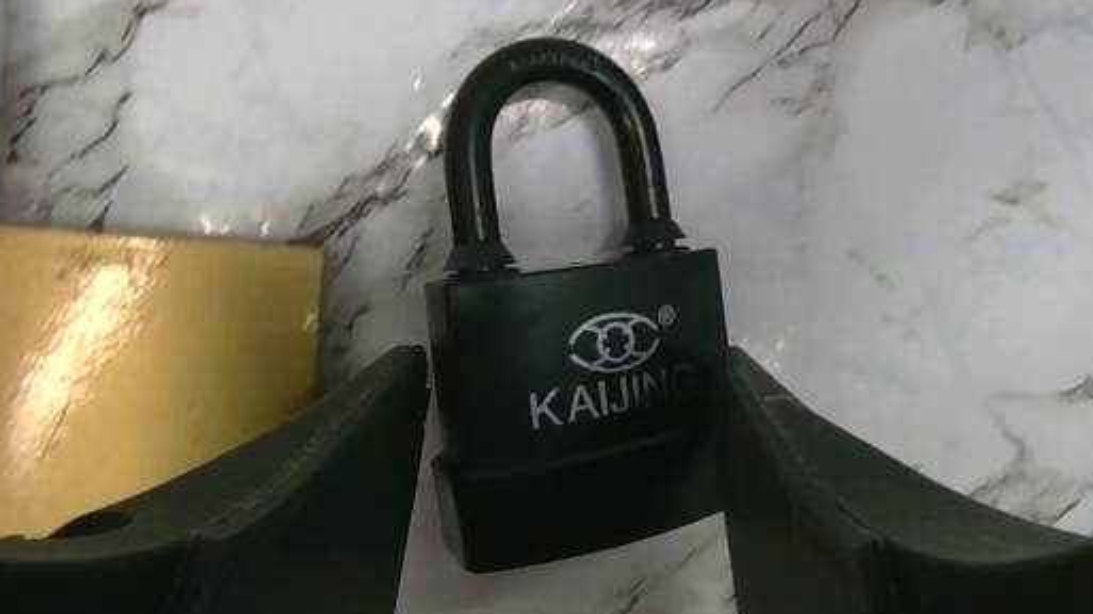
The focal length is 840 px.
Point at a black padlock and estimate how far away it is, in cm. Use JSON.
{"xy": [576, 369], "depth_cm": 14.1}
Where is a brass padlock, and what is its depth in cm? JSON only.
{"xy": [92, 365], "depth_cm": 13.1}
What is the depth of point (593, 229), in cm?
16.7
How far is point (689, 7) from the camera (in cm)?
16.9
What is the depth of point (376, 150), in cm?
15.6
